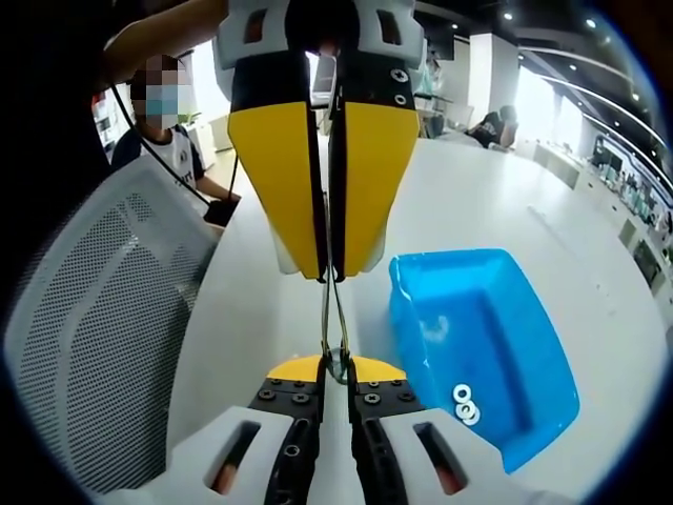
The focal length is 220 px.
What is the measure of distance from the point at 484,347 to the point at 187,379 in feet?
0.830

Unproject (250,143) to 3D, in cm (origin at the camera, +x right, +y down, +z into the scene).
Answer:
(-2.1, -2.7, 4.6)

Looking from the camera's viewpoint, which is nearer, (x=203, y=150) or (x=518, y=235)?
(x=518, y=235)

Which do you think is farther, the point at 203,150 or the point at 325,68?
the point at 203,150

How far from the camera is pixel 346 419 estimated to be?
12.2 centimetres

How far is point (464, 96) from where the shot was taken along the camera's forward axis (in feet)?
8.441

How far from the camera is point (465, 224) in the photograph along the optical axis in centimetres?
28.1

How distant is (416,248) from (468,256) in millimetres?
86

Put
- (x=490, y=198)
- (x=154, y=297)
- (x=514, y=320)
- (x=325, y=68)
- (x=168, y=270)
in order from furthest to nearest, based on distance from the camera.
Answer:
(x=325, y=68)
(x=490, y=198)
(x=168, y=270)
(x=154, y=297)
(x=514, y=320)

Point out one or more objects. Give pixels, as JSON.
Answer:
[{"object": "grey mesh chair", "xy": [96, 327]}]

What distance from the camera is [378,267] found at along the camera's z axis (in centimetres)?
22.6

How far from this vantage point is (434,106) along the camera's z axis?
168.6 cm

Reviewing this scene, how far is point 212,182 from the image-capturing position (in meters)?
0.760

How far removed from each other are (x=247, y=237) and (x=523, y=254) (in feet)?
1.244

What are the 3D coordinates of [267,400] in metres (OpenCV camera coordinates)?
(-0.025, 0.051, 0.064)

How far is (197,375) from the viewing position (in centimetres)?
13.8

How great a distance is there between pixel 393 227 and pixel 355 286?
0.107m

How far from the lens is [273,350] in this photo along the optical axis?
161 millimetres
